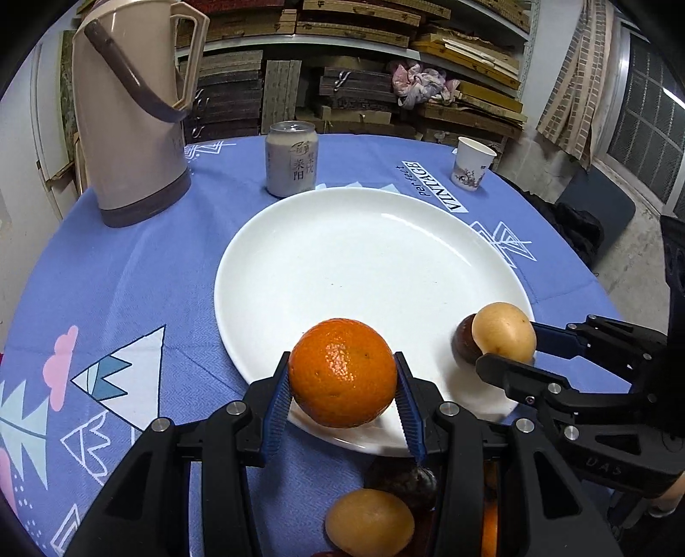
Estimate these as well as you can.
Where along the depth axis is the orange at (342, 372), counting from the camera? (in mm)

92 millimetres

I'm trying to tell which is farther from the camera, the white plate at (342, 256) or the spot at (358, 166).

the spot at (358, 166)

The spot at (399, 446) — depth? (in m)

0.112 metres

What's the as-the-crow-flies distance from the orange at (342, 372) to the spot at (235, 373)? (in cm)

10.4 centimetres

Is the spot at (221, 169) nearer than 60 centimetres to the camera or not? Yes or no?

yes

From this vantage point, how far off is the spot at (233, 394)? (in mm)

152 millimetres

